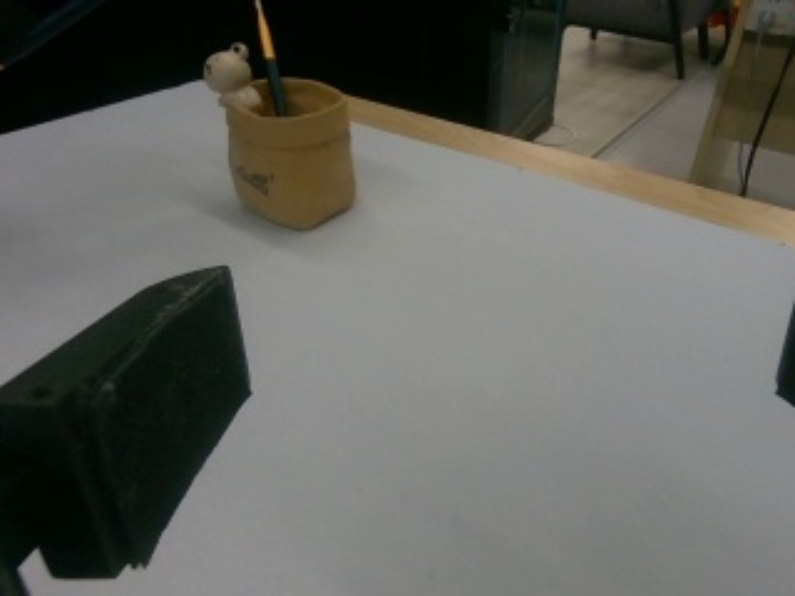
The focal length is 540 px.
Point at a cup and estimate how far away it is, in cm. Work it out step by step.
Position in the image: (291, 155)
Opposite edges: (229, 157), (350, 150)
Size in the image = sqrt((350 - 229)^2 + (157 - 150)^2) = 121 px
Real size: about 7.8 cm
Distance from the camera = focal length * real size / size in the image = 540 * 7.8 / 121 = 34.8 cm
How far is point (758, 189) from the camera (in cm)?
199.8
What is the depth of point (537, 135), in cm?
215.3
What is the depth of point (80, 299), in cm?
29.7
